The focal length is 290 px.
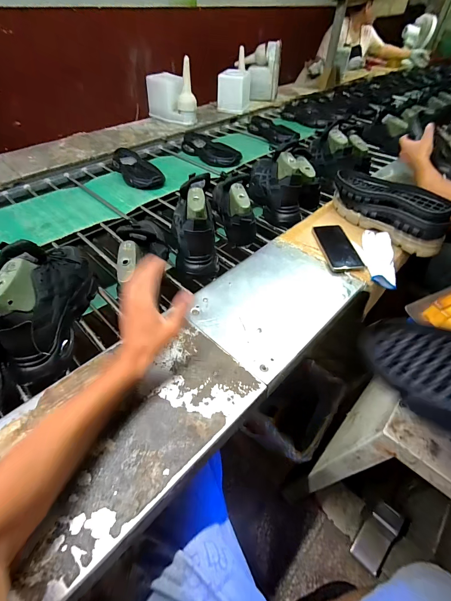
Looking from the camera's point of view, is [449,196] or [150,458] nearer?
[150,458]

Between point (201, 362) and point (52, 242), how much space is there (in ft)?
1.84

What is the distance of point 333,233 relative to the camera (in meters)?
0.72

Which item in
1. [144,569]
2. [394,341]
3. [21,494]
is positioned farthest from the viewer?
[144,569]

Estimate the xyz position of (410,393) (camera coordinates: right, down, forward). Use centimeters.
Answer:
(19.6, 9.8, 31.5)

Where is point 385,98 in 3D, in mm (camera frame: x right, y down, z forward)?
(944, -1197, 1728)

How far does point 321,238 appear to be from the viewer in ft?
2.34

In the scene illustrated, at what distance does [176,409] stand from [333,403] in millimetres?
566

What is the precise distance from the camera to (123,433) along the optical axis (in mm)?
403

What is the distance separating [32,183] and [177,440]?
40.14 inches

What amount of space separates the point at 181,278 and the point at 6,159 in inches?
34.76

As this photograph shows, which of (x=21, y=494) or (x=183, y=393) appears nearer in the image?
(x=21, y=494)

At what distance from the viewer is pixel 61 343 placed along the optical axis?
499 millimetres

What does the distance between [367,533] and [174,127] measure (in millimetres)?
1675

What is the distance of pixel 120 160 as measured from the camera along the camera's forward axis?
1.03 meters

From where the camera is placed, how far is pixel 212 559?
0.42 meters

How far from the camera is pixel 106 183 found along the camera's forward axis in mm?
1010

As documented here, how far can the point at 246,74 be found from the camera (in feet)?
4.63

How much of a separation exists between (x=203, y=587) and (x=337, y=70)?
8.172 ft

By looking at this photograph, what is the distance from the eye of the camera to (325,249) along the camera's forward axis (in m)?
0.69

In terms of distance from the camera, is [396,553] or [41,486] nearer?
[41,486]

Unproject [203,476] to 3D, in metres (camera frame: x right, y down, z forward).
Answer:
(-0.038, 0.309, 0.511)

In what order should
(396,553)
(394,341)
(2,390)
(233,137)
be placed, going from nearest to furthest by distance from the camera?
(394,341) → (2,390) → (396,553) → (233,137)
